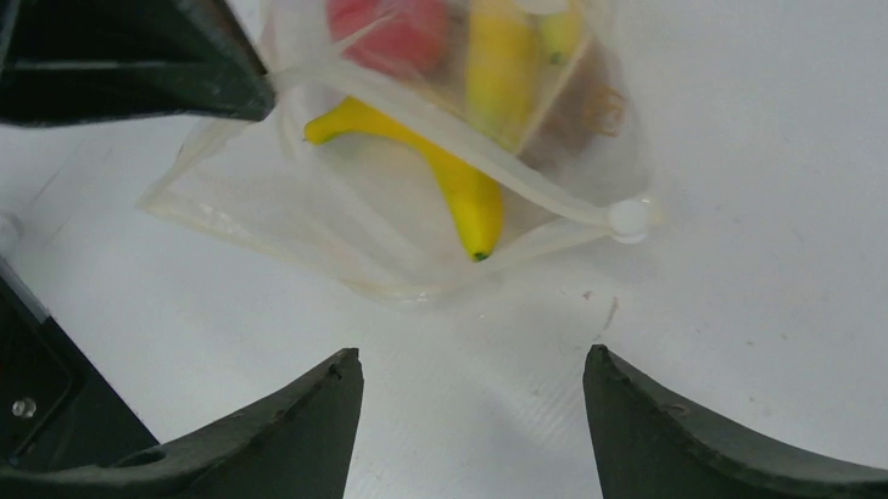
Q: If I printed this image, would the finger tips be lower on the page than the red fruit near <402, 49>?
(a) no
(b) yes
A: b
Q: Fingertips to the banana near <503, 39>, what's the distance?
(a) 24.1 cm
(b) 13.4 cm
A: a
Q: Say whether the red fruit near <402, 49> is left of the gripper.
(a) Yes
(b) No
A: a
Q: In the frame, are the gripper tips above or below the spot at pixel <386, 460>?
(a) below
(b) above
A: b
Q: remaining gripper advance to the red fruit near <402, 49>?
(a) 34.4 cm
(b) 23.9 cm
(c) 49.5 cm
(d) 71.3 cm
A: b
